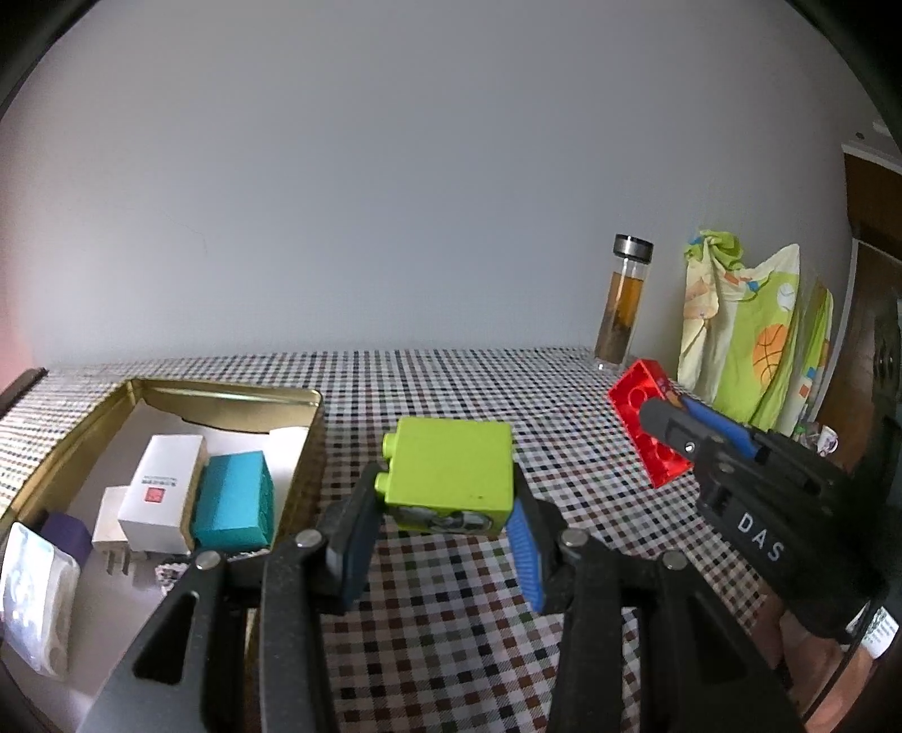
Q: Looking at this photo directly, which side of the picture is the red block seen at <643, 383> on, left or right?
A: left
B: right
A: B: right
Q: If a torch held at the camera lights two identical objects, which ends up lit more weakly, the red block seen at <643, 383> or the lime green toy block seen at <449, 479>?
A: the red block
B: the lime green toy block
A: A: the red block
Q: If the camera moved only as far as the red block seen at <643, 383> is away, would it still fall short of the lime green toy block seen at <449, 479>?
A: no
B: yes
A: A: no
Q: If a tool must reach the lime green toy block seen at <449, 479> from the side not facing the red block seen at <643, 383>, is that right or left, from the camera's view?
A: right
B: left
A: B: left
